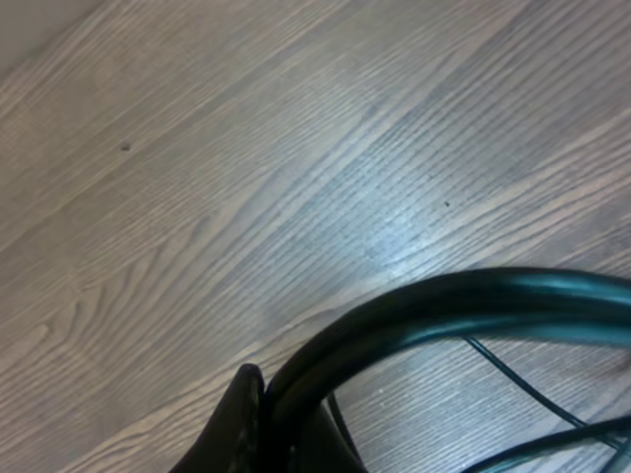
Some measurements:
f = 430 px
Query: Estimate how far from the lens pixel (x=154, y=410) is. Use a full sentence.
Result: Seen from the camera, pixel (x=154, y=410) lies at a depth of 359 mm.
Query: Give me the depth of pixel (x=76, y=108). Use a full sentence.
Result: Seen from the camera, pixel (x=76, y=108) lies at a depth of 407 mm.
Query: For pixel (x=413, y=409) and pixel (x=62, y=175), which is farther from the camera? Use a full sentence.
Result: Of pixel (x=413, y=409) and pixel (x=62, y=175), the camera is farther from pixel (x=62, y=175).
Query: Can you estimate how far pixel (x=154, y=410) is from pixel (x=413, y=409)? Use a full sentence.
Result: In the real scene, pixel (x=413, y=409) and pixel (x=154, y=410) are separated by 217 mm, point to point.
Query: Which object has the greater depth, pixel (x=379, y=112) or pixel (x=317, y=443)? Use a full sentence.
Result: Of the pair pixel (x=379, y=112) and pixel (x=317, y=443), the one farther out is pixel (x=379, y=112).
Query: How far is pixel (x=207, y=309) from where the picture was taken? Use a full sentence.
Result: Pixel (x=207, y=309) is at a depth of 367 mm.
